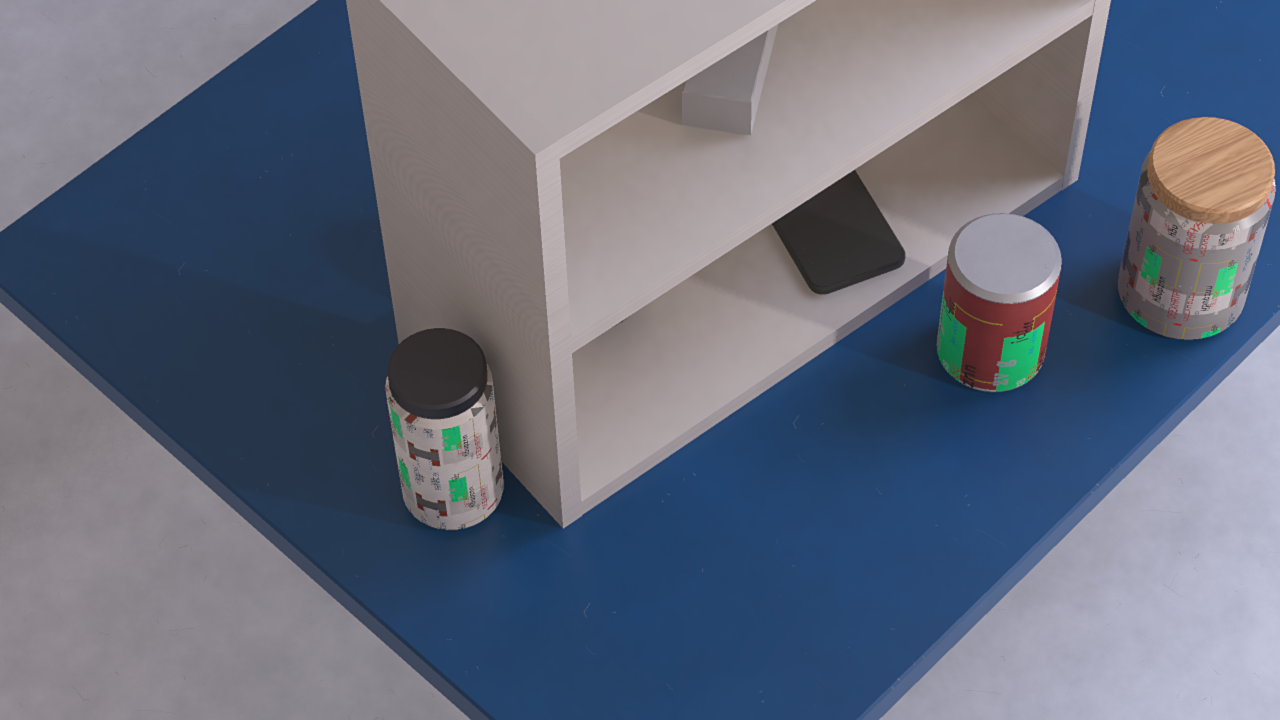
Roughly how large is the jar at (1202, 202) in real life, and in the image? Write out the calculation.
Actual span ≈ 15.7 cm
Edge pixels: (1169, 336), (1223, 119)
Span in the image = sqrt((1223 - 1169)^2 + (336 - 119)^2) = 224 px
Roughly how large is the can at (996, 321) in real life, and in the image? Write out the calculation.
Actual span ≈ 12.5 cm
Edge pixels: (987, 391), (1010, 214)
Span in the image = sqrt((1010 - 987)^2 + (391 - 214)^2) = 178 px
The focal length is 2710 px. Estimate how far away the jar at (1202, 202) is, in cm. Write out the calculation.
Depth = focal length * actual span / span in the image = 2710 * 15.7 / 224 = 189.9 cm
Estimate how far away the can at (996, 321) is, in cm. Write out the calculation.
Depth = focal length * actual span / span in the image = 2710 * 12.5 / 178 = 190.3 cm
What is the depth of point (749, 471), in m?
1.808
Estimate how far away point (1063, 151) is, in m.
1.911
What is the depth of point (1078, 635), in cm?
245.1
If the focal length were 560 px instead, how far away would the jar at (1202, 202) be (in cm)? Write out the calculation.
Depth = focal length * actual span / span in the image = 560 * 15.7 / 224 = 39.2 cm
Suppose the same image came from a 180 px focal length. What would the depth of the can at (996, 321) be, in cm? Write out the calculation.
Depth = focal length * actual span / span in the image = 180 * 12.5 / 178 = 12.6 cm
